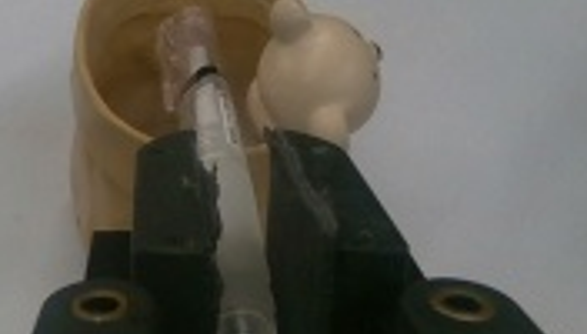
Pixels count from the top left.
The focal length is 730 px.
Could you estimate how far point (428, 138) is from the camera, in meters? It's roughly 0.297 m from the lens.
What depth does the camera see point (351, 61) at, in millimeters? That's 160 mm.
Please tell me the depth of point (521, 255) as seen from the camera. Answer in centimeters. Around 26.7 cm.
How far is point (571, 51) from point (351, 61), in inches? About 8.6 in.
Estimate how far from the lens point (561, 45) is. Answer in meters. That's 0.350 m.
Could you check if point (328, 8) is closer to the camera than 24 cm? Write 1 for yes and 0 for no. 0
